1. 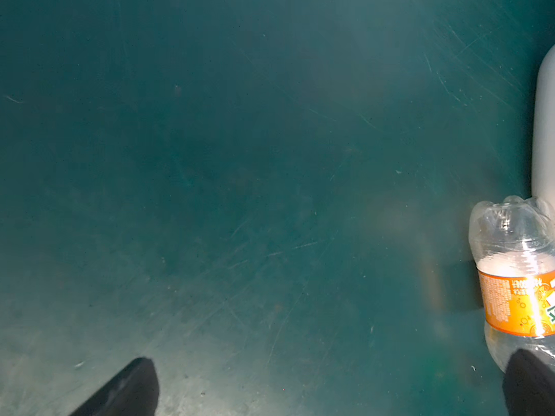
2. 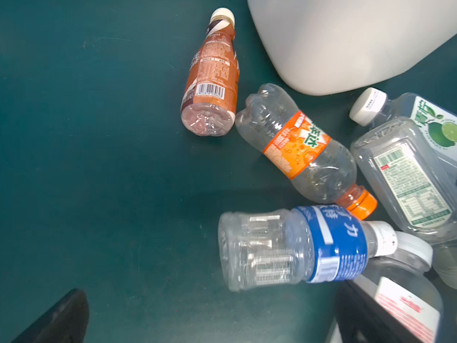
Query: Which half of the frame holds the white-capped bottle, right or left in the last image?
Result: Right.
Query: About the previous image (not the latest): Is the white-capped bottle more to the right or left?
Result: Right.
